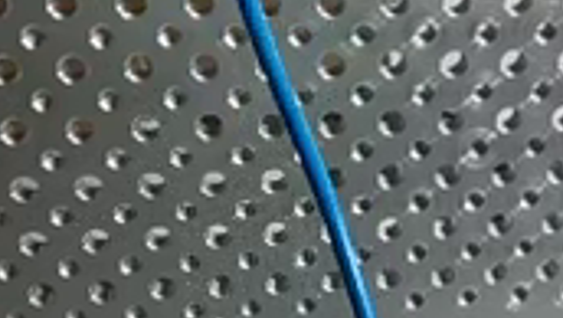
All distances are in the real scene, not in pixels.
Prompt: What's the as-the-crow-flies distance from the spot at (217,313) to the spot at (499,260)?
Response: 104 millimetres

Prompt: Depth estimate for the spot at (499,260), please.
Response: 354 millimetres

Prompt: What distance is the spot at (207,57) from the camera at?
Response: 324 millimetres

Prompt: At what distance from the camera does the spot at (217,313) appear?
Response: 358 millimetres

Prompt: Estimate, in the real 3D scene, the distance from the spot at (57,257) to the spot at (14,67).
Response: 66 millimetres

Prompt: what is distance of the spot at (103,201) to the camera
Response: 339 millimetres

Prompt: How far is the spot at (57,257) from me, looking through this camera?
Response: 346 millimetres

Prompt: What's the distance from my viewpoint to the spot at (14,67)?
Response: 323 millimetres

